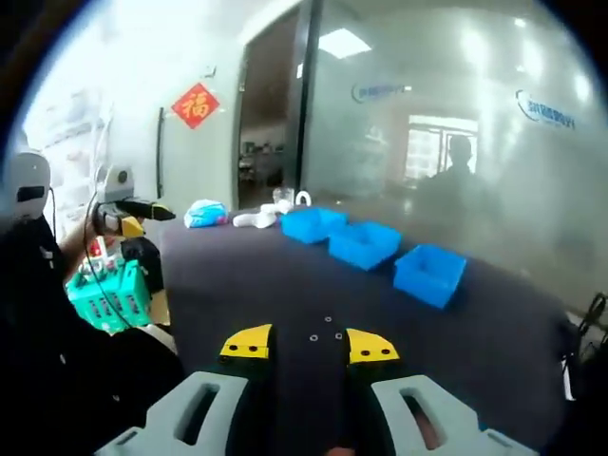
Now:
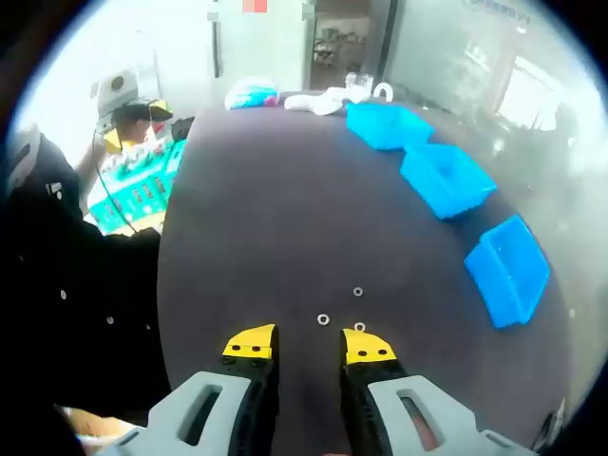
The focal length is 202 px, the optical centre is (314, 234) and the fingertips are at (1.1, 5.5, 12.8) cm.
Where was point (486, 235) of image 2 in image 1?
[399, 261]
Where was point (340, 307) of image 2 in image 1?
[320, 330]
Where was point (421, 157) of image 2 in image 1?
[343, 237]
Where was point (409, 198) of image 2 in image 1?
[341, 266]
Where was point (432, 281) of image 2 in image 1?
[373, 303]
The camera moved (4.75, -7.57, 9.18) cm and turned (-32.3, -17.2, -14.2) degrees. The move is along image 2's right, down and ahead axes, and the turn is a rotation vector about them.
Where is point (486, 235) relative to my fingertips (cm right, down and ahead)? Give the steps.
In image 1: (399, 261)
Lens distortion: too large to triangulate
Depth ≈ 17.3 cm
Right of the camera ≈ 20.4 cm
Down from the camera ≈ 0.0 cm
From the fingertips = (right, down, depth) − fingertips = (20.4, 0.0, 17.3) − (1.1, 5.5, 12.8) = (19.3, -5.5, 4.5) cm
Between the fingers? no
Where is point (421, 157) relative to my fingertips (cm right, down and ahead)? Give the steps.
In image 1: (343, 237)
Lens distortion: too large to triangulate
Depth ≈ 24.6 cm
Right of the camera ≈ 15.4 cm
Down from the camera ≈ -11.2 cm
From the fingertips = (right, down, depth) − fingertips = (15.4, -11.2, 24.6) − (1.1, 5.5, 12.8) = (14.3, -16.7, 11.8) cm
Between the fingers? no
